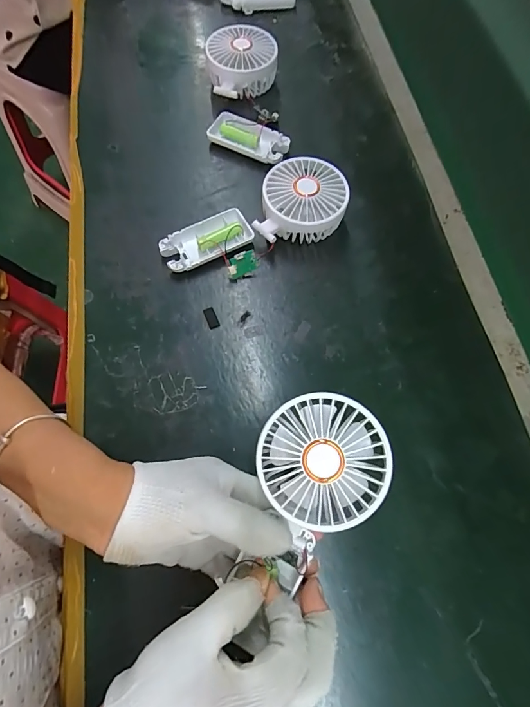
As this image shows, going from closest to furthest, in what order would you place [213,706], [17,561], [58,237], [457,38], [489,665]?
[213,706] → [17,561] → [489,665] → [457,38] → [58,237]

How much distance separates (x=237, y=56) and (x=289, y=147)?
13.2 cm

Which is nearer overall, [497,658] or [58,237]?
[497,658]

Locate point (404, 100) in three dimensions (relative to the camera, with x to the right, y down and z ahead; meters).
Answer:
(0.194, -0.351, 0.525)

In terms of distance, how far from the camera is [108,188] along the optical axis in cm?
44.1

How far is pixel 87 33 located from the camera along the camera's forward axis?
0.526m

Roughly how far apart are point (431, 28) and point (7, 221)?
51.39 inches

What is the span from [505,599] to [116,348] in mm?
389

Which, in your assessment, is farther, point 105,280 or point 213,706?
point 105,280

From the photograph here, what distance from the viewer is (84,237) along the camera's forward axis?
1.340 ft

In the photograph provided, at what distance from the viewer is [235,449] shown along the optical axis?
1.089 ft

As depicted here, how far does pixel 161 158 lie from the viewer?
455 mm

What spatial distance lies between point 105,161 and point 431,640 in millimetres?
570

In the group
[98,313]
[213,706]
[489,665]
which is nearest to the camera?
[213,706]

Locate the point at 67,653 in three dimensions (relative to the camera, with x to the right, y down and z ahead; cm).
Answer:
(-14.4, 22.0, 27.6)

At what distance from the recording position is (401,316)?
0.383 meters

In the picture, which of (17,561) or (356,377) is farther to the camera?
(356,377)

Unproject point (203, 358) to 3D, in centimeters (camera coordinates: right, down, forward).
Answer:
(-5.9, 0.5, 36.1)

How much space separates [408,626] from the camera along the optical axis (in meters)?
0.286

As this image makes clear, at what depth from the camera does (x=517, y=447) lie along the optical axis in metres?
0.339

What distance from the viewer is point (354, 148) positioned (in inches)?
18.09

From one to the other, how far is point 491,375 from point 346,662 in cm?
27.7

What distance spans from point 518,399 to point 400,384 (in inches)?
4.47
